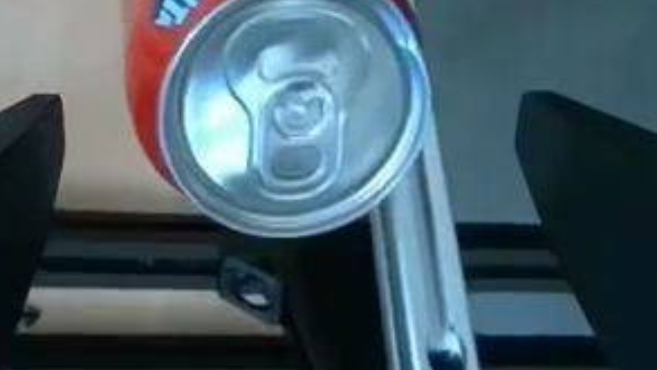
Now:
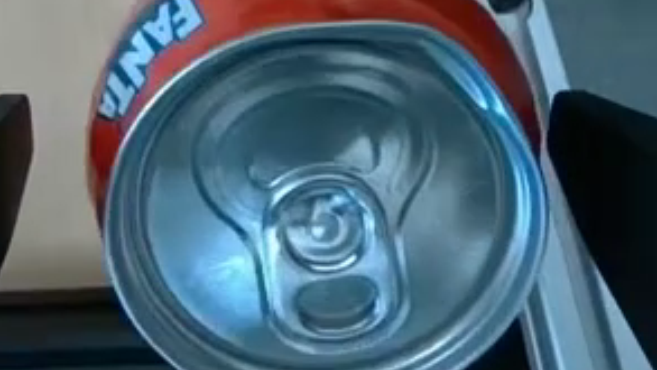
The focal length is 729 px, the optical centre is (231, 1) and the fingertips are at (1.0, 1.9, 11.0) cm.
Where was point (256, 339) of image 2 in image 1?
[242, 187]
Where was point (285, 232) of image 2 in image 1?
[274, 111]
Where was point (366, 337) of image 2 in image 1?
[311, 188]
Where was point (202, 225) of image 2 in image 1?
[222, 103]
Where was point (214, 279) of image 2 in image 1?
[221, 143]
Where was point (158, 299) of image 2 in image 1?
[182, 156]
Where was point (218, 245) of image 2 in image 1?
[229, 119]
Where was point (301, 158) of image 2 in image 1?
[291, 64]
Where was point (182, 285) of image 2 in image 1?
[199, 148]
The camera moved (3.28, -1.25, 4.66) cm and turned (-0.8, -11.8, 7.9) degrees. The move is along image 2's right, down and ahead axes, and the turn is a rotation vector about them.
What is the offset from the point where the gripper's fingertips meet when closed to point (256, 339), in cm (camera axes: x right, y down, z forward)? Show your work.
Match in image 1: (242, 187)
Lens distortion: small
Without the rotation = (242, 187) rotated by (0.8, 11.8, -7.9) degrees = (420, 167)
Shift in y = 167 - 339 = -172 px
Pixels from centre = 167 - 1 = 166 px
Depth = (focal length * move down - pixels from centre * move ahead) / shift = (729 * (-1.25) - 166 * 4.66) / (-172) = (-911.25 - 773.56) / (-172) = -1684.81 / (-172) = 9.8 cm
Right of the camera = (x - centre x) * depth / focal length = (256 - 231) * 9.8 / 729 = 0.3 cm
Down from the camera = (y - centre y) * depth / focal length = (339 - 1) * 9.8 / 729 = 4.5 cm
From the fingertips = (right, down, depth) - fingertips = (0.3, 4.5, 9.8) - (1.0, 1.9, 11.0) = (-0.7, 2.6, -1.2) cm
Between the fingers? no
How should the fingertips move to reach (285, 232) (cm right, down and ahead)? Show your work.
Match in image 1: (274, 111)
Lens distortion: small
Without the rotation = (274, 111) rotated by (0.8, 11.8, -7.9) degrees = (443, 87)
Shift in x = 443 - 285 = 158 px
Pixels from centre = 443 - 231 = 212 px
Depth = (focal length * move right - pixels from centre * move ahead) / shift = (729 * 3.28 - 212 * 4.66) / 158 = (2391.12 - 987.92) / 158 = 1403.2 / 158 = 8.9 cm
Right of the camera = (x - centre x) * depth / focal length = (285 - 231) * 8.9 / 729 = 0.7 cm
Down from the camera = (y - centre y) * depth / focal length = (232 - 1) * 8.9 / 729 = 2.8 cm
From the fingertips = (right, down, depth) - fingertips = (0.7, 2.8, 8.9) - (1.0, 1.9, 11.0) = (-0.3, 0.9, -2.1) cm
Between the fingers? yes
